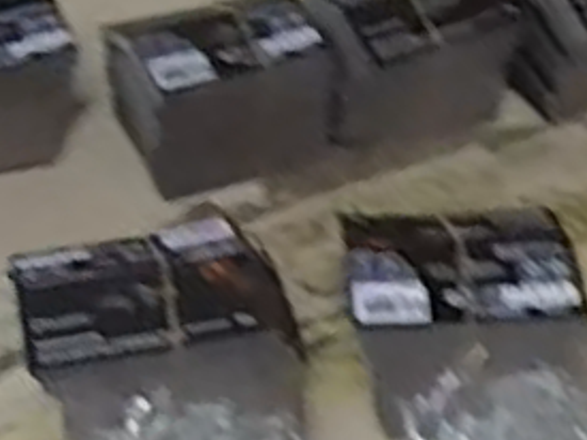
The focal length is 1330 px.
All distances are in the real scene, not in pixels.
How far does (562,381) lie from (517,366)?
0.02 metres

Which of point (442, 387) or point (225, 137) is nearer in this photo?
point (442, 387)

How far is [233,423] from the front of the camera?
1.742 feet

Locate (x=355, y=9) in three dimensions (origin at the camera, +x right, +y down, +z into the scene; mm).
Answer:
(33, -111, 706)

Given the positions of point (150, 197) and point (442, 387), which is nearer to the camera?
point (442, 387)

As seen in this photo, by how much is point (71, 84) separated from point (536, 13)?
25.0 cm

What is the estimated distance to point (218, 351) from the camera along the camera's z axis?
536mm

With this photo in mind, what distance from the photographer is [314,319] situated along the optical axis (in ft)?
2.10

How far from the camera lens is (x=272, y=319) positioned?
54.0 cm

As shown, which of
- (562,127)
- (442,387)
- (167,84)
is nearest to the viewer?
(442,387)

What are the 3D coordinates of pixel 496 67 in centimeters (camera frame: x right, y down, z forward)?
(10.9, -8.2, 71.8)

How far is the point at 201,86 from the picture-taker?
679 mm

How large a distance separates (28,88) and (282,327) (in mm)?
228

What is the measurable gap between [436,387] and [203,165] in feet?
0.73

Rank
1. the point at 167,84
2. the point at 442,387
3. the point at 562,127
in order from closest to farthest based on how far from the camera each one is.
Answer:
the point at 442,387 → the point at 167,84 → the point at 562,127

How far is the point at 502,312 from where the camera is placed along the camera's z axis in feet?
1.79

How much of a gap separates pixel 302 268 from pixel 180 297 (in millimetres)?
122

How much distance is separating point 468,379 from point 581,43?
10.25 inches

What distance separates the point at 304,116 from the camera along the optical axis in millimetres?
701

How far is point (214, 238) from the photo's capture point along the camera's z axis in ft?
1.89

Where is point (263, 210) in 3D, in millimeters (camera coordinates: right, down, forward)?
(-15, -5, 687)

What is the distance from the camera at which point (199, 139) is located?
0.70 m
